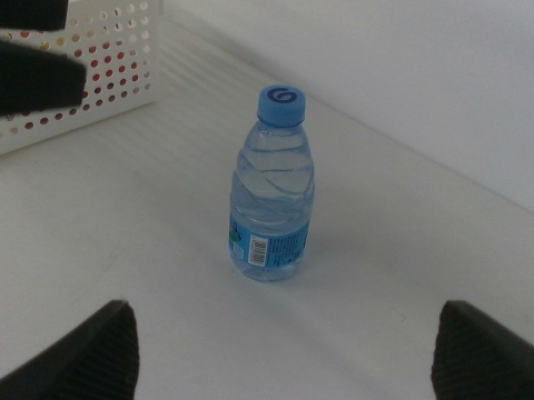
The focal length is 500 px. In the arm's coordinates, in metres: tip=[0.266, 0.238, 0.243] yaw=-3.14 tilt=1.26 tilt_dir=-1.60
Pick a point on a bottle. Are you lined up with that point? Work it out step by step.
Bottle: pixel (272, 190)
Going straight down, the gripper lands: below the picture
Gap right in the picture ≈ 0.009 m
Gap up in the picture ≈ 0.211 m
Picture right, in the arm's axes = (cos(yaw), sin(yaw)) = (cos(-3.14), sin(-3.14)) = (-1.000, -0.002)
Picture up, in the arm's axes = (-sin(yaw), cos(yaw)) = (0.002, -1.000)
Move = gap right × picture right + gap up × picture up = 0.009 × (-1.000, -0.002) + 0.211 × (0.002, -1.000) = (-0.009, -0.211) m
New position = tip + move = (0.266, 0.238) + (-0.009, -0.211) = (0.257, 0.027) m
Distance to move = √((-0.009)² + (-0.211)²) = 0.211 m
Lined up (within 0.02 m)? 0.211 ≥ 0.02, so no
